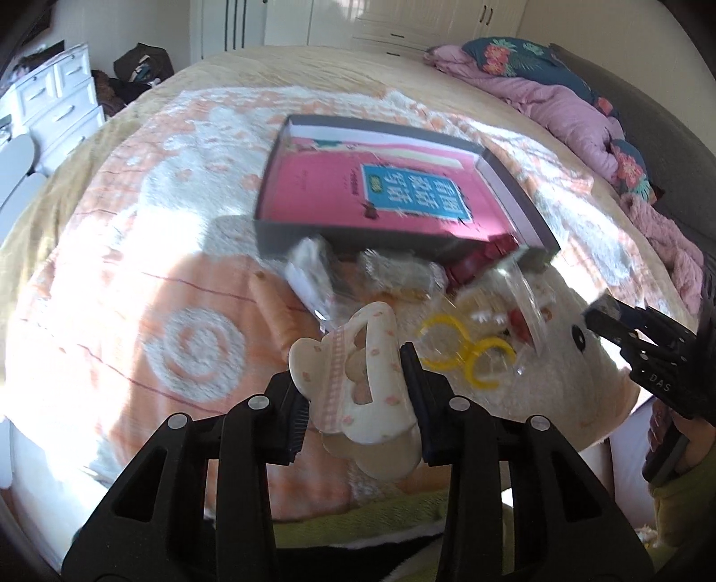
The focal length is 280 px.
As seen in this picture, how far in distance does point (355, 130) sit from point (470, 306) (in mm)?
286

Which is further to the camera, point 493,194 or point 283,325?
point 493,194

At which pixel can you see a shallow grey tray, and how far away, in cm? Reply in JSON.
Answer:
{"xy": [287, 235], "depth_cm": 19.2}

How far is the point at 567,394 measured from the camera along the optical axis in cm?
17.5

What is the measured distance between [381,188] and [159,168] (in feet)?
0.919

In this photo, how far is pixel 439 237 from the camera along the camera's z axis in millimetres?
204

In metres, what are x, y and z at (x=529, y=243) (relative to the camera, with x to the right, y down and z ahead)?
(0.205, -0.051, 0.279)

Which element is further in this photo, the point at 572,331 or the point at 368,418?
the point at 572,331

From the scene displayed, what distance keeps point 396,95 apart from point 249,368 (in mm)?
560

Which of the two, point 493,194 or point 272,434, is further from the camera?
point 493,194

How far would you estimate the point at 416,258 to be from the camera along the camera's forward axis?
204mm

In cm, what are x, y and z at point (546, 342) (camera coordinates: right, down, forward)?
(17.1, 5.1, 20.3)

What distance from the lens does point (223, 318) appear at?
0.555 ft

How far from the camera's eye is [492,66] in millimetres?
889

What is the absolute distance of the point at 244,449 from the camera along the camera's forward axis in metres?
0.055

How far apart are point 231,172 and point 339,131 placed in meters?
0.157

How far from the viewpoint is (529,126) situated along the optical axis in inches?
29.98

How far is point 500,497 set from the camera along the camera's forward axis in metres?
0.040
